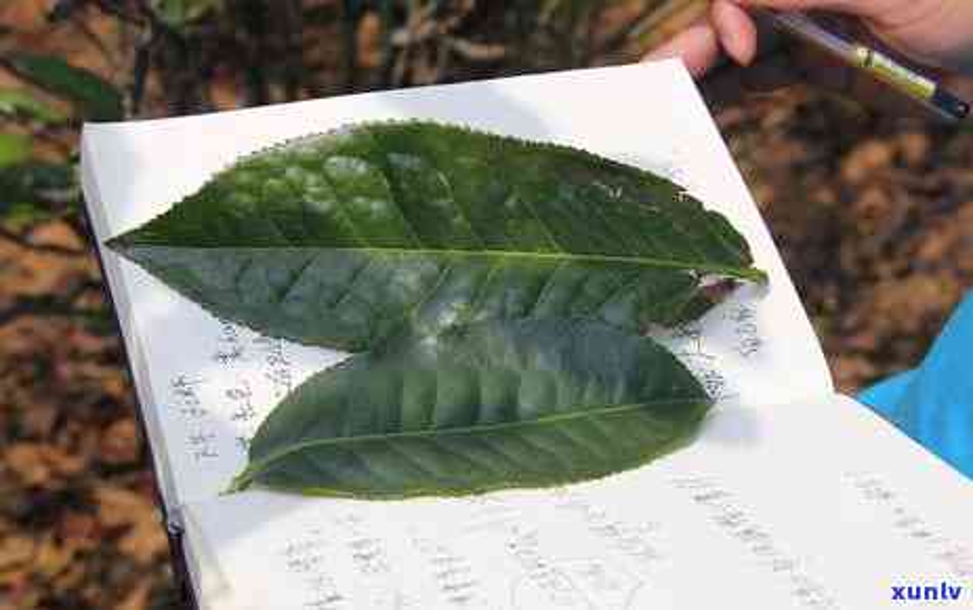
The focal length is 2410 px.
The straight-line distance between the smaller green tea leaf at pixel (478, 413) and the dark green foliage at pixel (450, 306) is 28 mm.
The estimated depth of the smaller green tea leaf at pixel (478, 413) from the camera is 517 mm.
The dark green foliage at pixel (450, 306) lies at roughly 532 mm from the camera.
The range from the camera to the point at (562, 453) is 514 mm.
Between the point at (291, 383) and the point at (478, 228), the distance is 55 mm.
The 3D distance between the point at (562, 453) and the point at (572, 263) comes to 50 mm.
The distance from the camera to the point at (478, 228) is 540 mm.
